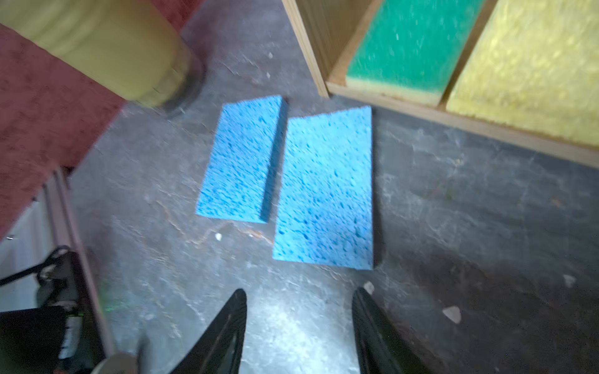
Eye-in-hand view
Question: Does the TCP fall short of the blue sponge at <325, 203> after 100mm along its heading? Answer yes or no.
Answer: No.

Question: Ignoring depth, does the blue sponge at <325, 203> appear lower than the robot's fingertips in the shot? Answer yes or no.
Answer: No.

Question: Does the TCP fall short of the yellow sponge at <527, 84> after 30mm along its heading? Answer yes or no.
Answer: Yes.

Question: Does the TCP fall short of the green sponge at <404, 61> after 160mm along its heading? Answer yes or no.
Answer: No.

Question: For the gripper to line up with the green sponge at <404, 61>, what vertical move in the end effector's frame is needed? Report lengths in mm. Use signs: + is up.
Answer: 92

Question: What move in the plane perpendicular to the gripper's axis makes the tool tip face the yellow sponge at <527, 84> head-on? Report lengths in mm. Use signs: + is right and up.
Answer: 131, 80

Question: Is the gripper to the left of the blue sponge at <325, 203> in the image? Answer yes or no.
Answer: Yes.

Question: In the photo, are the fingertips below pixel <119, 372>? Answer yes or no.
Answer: No.

